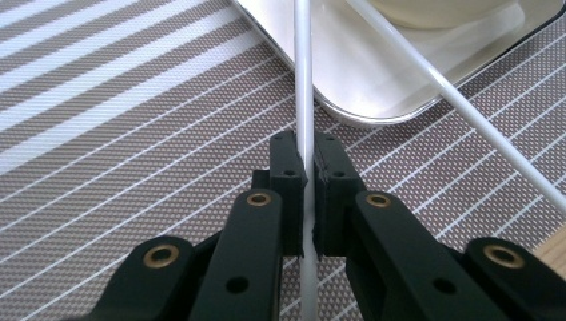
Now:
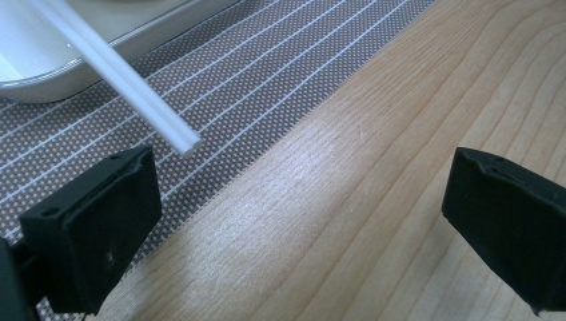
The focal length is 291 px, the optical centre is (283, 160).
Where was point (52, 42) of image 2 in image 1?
[359, 64]
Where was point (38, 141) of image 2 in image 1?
[367, 163]
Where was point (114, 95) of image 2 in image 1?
[421, 127]
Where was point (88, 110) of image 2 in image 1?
[401, 140]
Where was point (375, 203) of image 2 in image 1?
out of view
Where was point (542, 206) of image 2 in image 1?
on the gripper
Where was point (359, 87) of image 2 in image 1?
out of view
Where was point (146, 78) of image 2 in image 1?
[447, 113]
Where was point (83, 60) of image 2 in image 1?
[435, 103]
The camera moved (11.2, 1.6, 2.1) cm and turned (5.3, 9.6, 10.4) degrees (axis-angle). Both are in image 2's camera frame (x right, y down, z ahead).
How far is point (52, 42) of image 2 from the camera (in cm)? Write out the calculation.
Same point in image 1: (359, 64)
Lens distortion: small
With the camera's turn undone = (359, 64) rotated by (-5.3, -9.6, -10.4) degrees = (292, 88)
Disparity in x = 292 - 52 = 240 px
Pixels from centre = 292 - 283 = 9 px
Depth = (focal length × move right - pixels from centre × move ahead) / disparity = (291 × 11.2 - 9 × 2.1) / 240 = (3259.2 - 18.9) / 240 = 3240.3 / 240 = 13.5 cm
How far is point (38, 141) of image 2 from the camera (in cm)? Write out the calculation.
Same point in image 1: (367, 163)
Lens distortion: small
With the camera's turn undone = (367, 163) rotated by (-5.3, -9.6, -10.4) degrees = (318, 179)
Disparity in x = 318 - 38 = 280 px
Pixels from centre = 318 - 283 = 35 px
Depth = (focal length × move right - pixels from centre × move ahead) / disparity = (291 × 11.2 - 35 × 2.1) / 280 = (3259.2 - 73.5) / 280 = 3185.7 / 280 = 11.4 cm
